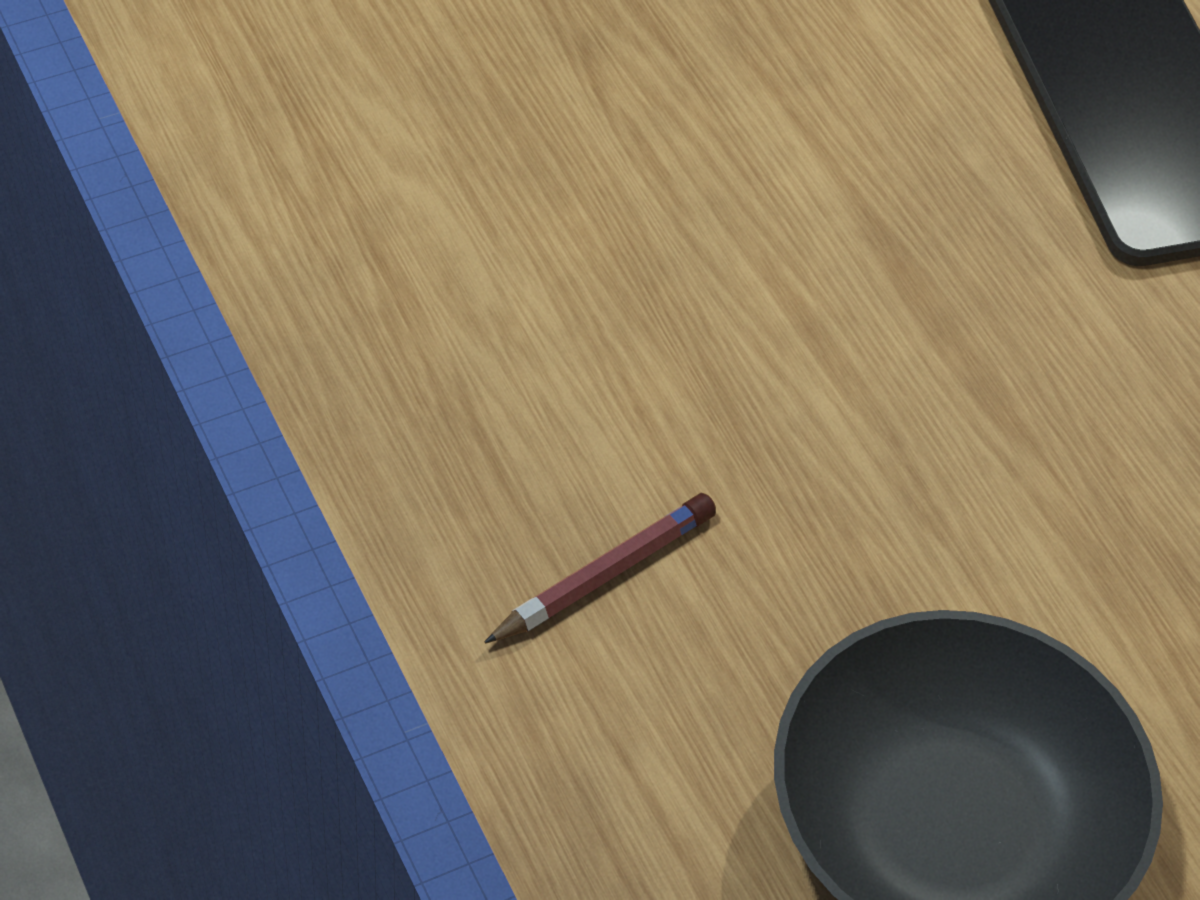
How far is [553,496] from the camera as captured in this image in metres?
0.81

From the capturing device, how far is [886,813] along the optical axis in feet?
2.47

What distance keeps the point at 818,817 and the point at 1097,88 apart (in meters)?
0.32

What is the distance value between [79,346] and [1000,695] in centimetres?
30.7

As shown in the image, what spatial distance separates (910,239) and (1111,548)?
0.14m

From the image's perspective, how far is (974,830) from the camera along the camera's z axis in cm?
75.1

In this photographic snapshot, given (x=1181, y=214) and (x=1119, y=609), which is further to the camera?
(x=1181, y=214)

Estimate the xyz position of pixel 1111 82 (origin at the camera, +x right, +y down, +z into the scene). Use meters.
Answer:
(0.186, -0.134, 0.926)

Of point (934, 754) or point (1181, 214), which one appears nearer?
point (934, 754)

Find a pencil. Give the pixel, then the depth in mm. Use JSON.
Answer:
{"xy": [606, 567], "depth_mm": 791}

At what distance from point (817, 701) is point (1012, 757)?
6.4cm

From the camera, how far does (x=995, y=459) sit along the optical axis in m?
0.83

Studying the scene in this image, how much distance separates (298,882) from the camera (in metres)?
0.75

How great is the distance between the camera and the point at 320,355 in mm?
842

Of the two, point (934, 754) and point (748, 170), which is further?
point (748, 170)

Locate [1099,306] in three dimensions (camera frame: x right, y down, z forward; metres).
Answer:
(0.172, -0.049, 0.875)

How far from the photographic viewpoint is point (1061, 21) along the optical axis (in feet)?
3.09

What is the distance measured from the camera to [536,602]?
78.2 centimetres
